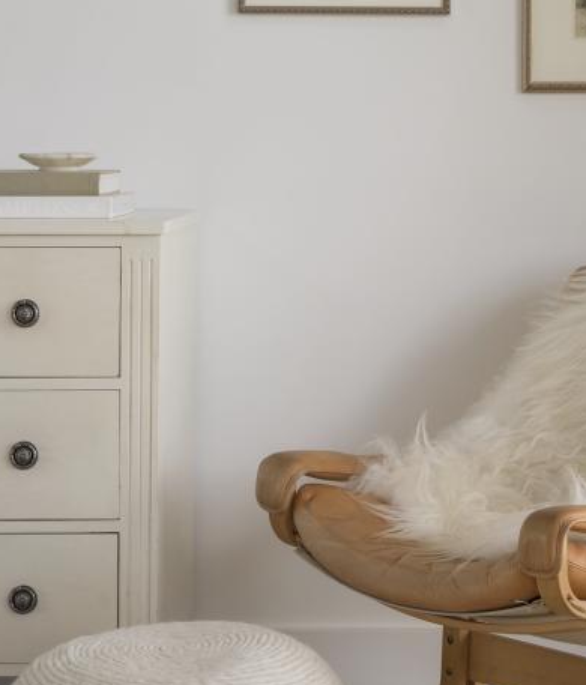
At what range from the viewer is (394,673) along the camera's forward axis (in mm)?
3367

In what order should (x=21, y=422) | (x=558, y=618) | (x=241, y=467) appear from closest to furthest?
(x=558, y=618)
(x=21, y=422)
(x=241, y=467)

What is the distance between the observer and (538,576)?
2.32m

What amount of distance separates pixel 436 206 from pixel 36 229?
909 millimetres

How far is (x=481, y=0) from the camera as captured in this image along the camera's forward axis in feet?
10.7

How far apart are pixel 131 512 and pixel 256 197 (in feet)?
2.60

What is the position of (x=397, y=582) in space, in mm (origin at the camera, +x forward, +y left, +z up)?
(2549, -169, -382)

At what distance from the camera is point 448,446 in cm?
295

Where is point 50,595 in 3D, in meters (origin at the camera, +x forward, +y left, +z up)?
(2.90, 0.43, -0.45)

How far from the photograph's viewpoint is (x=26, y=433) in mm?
2873

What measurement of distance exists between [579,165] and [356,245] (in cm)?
50

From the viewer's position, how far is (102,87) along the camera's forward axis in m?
3.34

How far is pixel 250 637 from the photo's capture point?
8.06 feet

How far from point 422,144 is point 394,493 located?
34.1 inches

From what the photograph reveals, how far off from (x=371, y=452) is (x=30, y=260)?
805 mm

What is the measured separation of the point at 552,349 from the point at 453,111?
1.98 feet

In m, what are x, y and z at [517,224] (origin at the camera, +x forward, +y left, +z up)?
(3.30, -0.48, 0.25)

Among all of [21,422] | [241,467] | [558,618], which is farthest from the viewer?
[241,467]

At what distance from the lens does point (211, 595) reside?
3.42m

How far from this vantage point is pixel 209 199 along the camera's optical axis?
11.0 ft

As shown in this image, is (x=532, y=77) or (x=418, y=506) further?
(x=532, y=77)

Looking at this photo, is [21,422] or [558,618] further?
[21,422]
